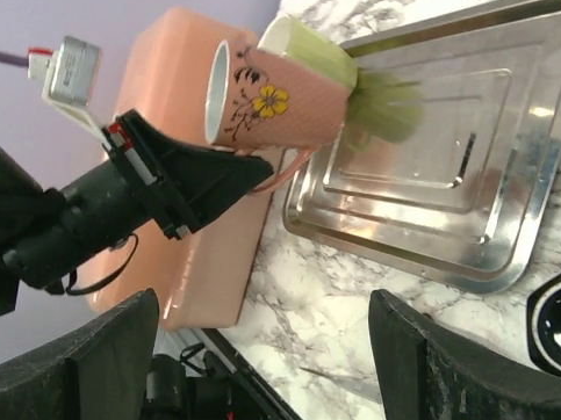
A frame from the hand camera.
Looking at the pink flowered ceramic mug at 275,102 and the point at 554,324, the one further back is the pink flowered ceramic mug at 275,102.
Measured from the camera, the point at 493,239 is 0.37 m away.
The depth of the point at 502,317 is 0.35 m.
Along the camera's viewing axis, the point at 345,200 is 0.54 m out.
